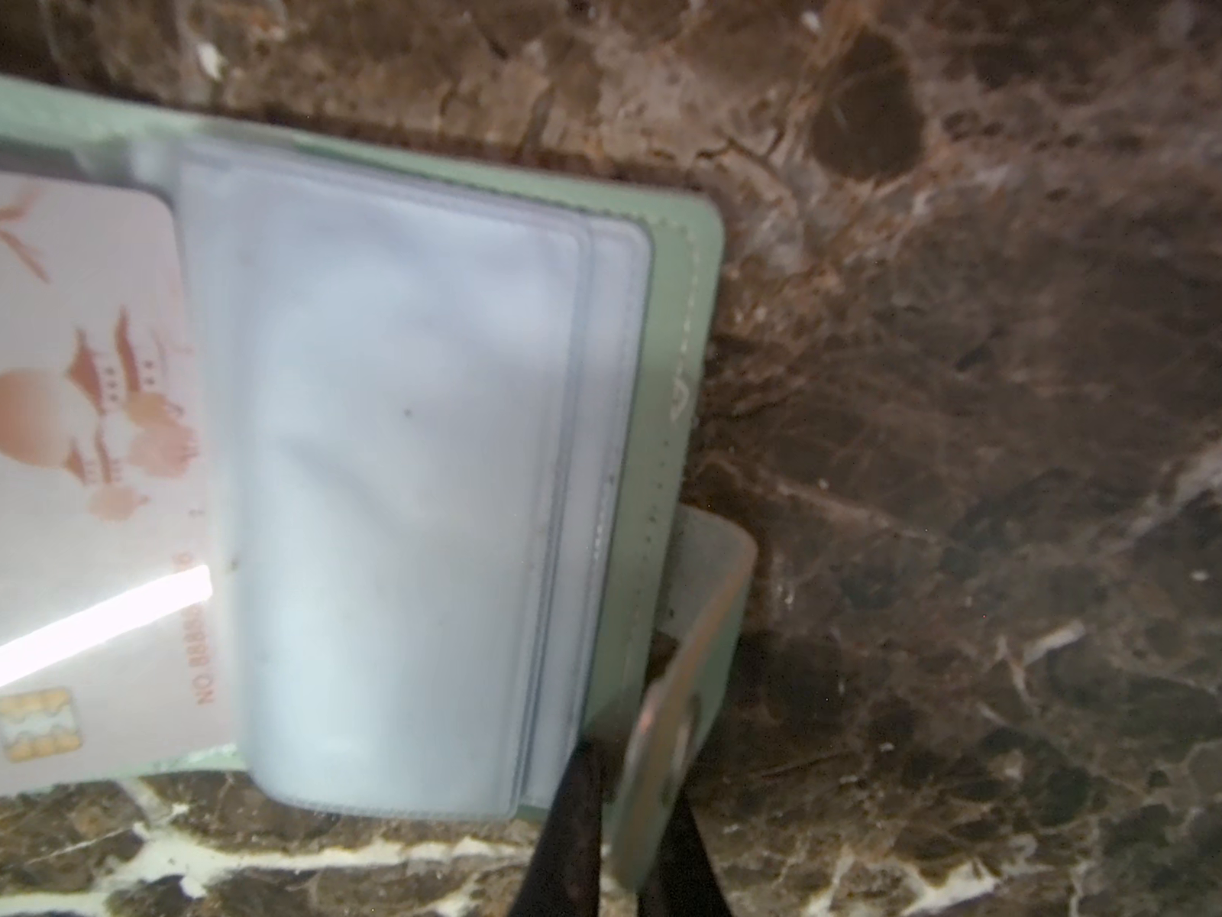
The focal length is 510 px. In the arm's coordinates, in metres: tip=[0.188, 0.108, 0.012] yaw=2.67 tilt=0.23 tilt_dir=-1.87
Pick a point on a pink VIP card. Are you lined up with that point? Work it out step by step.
Pink VIP card: at (48, 475)
Going straight down, the gripper lands at: (609, 770)
Error right in the image: about -0.077 m
Error up in the image: about 0.055 m
Image right, in the arm's axes = (cos(yaw), sin(yaw)) = (cos(2.67), sin(2.67)) = (-0.891, 0.454)
Image up, in the arm's axes = (-sin(yaw), cos(yaw)) = (-0.454, -0.891)
Move = error right * image right + error up * image up = -0.077 * (-0.891, 0.454) + 0.055 * (-0.454, -0.891) = (0.044, -0.084) m
Target = tip + move = (0.188, 0.108) + (0.044, -0.084) = (0.232, 0.024) m
Length of the move = sqrt(0.044^2 + (-0.084)^2) = 0.095 m
Lined up (within 0.02 m)? 0.095 >= 0.02, so no
